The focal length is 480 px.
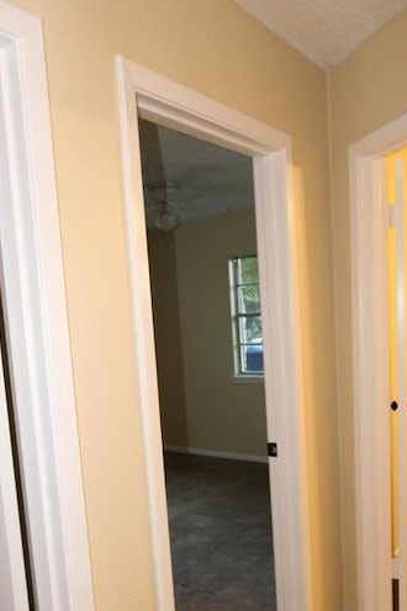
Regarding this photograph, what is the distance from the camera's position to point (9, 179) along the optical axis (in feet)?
3.51

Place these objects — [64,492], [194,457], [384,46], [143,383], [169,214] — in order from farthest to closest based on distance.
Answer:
[194,457]
[169,214]
[384,46]
[143,383]
[64,492]

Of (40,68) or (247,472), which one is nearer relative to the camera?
(40,68)

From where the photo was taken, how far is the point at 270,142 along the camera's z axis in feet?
5.82

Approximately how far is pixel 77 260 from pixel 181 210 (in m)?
4.15

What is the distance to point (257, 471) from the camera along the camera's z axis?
4.85m

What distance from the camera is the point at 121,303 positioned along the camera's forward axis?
1.22 meters

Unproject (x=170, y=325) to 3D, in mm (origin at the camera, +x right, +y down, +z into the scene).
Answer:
(-397, 296, 5923)

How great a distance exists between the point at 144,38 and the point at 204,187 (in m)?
3.11

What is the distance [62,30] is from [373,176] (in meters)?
1.29

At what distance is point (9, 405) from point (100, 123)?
71cm

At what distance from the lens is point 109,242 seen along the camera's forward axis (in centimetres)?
121

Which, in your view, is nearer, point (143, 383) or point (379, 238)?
point (143, 383)

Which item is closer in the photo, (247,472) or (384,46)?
(384,46)

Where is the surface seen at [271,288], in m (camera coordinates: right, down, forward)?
(0.27, -0.05, 1.91)

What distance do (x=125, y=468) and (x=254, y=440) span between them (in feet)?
14.0

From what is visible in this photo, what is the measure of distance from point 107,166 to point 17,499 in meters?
0.82

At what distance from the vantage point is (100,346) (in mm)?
1155

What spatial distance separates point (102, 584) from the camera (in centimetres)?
108

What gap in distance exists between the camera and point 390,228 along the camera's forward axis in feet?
6.85

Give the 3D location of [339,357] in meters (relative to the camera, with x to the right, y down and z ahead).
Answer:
(0.60, 0.25, 2.12)

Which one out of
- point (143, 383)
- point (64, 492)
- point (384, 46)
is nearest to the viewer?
point (64, 492)

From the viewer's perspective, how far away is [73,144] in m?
1.16
